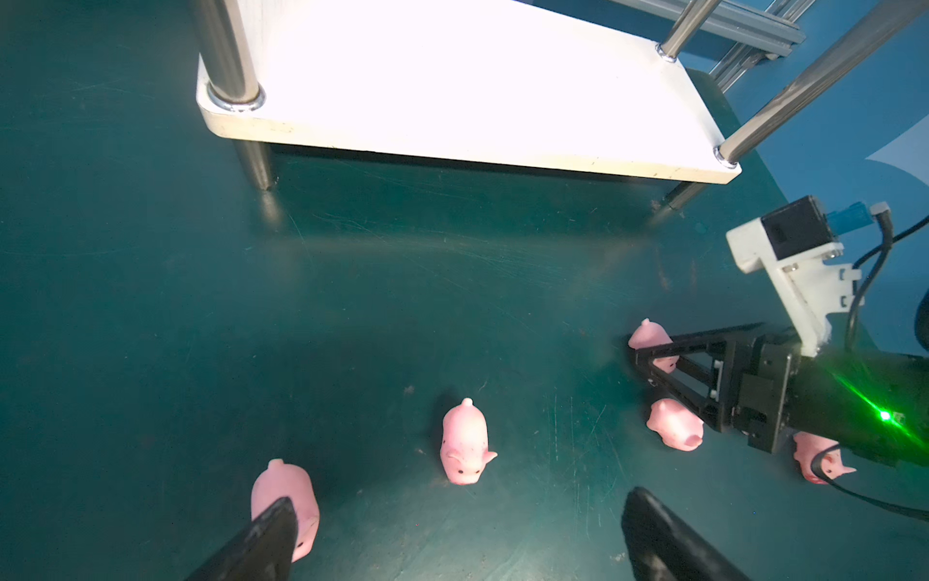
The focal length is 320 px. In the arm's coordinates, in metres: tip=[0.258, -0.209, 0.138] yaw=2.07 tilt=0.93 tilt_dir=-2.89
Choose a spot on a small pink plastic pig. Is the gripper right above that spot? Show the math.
Small pink plastic pig: at (466, 456)
Going straight down, the gripper lands at: (392, 492)
Gap right in the picture ≈ 0.040 m
Gap up in the picture ≈ 0.019 m
Picture right, in the arm's axes = (cos(yaw), sin(yaw)) = (cos(2.07), sin(2.07)) = (-0.479, 0.878)
Picture up, in the arm's axes = (-sin(yaw), cos(yaw)) = (-0.878, -0.479)
Move = gap right × picture right + gap up × picture up = 0.040 × (-0.479, 0.878) + 0.019 × (-0.878, -0.479) = (-0.036, 0.026) m
New position = tip + move = (0.258, -0.209) + (-0.036, 0.026) = (0.222, -0.183) m
Distance to move = √((-0.036)² + 0.026²) = 0.044 m
Lined up (within 0.02 m)? 0.044 ≥ 0.02, so no
